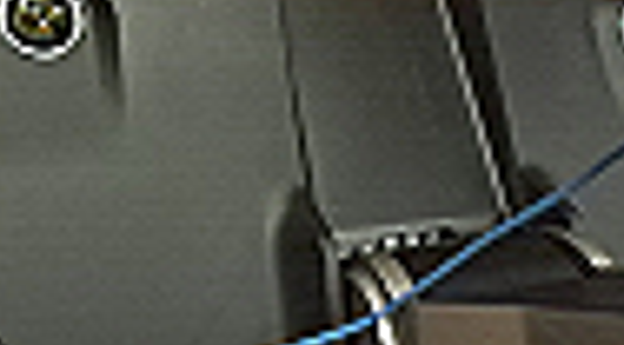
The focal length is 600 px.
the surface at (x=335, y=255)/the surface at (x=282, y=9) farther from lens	surface at (x=282, y=9)
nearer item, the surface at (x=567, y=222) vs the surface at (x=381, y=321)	surface at (x=381, y=321)
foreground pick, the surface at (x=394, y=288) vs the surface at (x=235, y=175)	surface at (x=394, y=288)
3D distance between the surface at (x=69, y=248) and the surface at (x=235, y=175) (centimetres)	11.6
